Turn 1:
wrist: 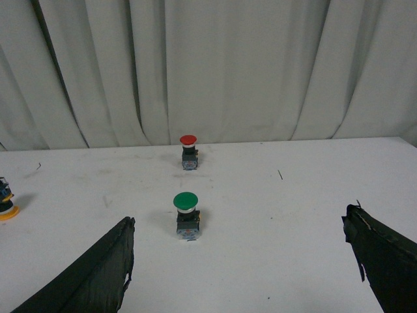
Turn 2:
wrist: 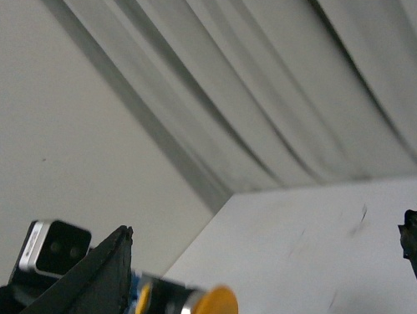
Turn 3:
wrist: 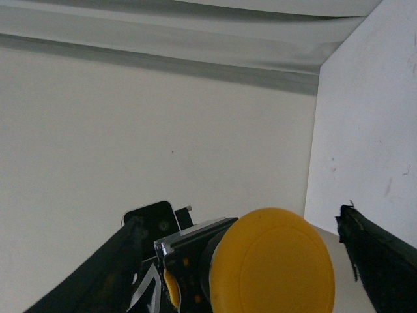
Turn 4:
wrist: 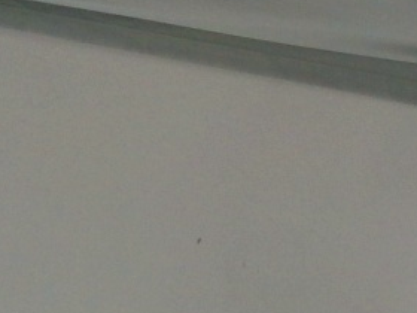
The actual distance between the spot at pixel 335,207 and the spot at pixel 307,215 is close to 1.6 inches.
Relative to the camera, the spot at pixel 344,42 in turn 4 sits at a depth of 32.5 inches.
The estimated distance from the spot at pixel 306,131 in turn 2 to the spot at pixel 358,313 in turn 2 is 12.9 inches.
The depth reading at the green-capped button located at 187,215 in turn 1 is 16.0 inches.
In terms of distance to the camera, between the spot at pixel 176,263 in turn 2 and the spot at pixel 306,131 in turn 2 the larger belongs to the spot at pixel 176,263 in turn 2.
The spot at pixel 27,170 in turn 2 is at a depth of 32.1 inches.
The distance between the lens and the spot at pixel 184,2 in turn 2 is 23.3 inches.
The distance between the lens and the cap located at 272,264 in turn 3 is 2.8 inches.
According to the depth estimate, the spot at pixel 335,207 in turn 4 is 31.9 inches from the camera.
